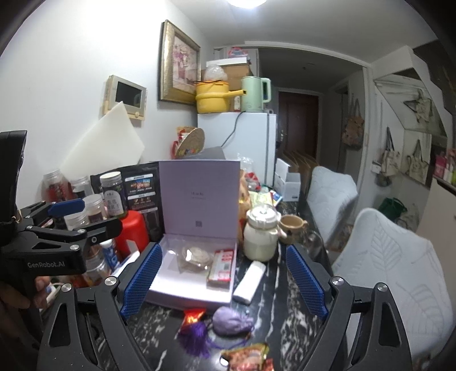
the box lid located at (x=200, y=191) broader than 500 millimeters no
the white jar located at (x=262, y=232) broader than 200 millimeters no
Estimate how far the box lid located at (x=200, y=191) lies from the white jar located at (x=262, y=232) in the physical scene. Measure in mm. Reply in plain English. The estimated distance from the box lid located at (x=200, y=191) to the white jar located at (x=262, y=232) is 196 millimeters.
